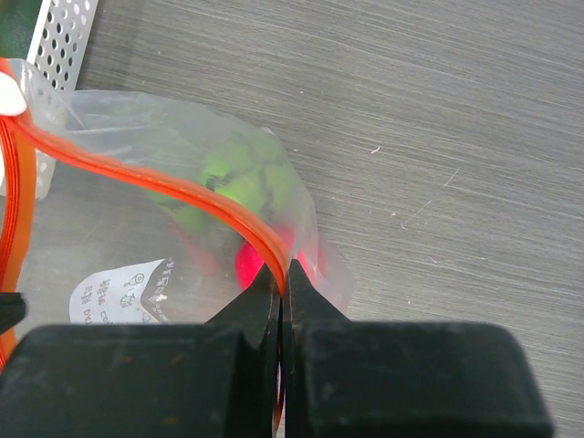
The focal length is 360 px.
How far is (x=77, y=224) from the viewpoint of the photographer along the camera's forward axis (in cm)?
35.2

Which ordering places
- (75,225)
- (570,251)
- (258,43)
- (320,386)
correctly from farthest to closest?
(570,251), (258,43), (75,225), (320,386)

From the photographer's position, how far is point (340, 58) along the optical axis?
0.394m

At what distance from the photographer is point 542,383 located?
0.398 metres

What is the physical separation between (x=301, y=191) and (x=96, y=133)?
0.213 metres

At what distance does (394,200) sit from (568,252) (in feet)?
0.716

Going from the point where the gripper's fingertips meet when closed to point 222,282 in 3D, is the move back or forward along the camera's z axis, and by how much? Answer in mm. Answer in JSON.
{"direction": "forward", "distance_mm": 213}

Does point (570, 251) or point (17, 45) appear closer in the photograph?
point (17, 45)

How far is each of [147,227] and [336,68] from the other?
26.3 centimetres

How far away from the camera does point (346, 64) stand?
1.295 ft

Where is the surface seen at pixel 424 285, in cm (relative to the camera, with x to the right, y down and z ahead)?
(15.0, 6.7, 38.9)

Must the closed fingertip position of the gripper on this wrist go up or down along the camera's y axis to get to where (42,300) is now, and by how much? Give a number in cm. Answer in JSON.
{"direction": "down", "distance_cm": 5.7}

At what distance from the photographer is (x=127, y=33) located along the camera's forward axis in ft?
1.212

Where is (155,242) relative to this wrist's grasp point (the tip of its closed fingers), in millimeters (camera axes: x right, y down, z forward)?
(-130, 1, 209)

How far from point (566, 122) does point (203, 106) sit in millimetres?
422

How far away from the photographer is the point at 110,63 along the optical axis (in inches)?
14.38

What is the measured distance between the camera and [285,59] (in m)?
0.387

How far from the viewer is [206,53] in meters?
0.378

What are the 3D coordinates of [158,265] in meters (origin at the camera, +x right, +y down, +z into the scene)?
(-0.128, 0.042, 0.356)

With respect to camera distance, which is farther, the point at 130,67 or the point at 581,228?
the point at 581,228

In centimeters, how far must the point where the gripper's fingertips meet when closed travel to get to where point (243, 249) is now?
21.2

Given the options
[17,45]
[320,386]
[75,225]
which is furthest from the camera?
[75,225]

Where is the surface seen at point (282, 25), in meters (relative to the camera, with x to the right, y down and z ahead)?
(-0.005, -0.217, 0.389)

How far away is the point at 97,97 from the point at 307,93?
0.707ft

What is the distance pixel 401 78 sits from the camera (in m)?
0.401

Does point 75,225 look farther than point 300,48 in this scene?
No

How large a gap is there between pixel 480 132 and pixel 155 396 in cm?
46.0
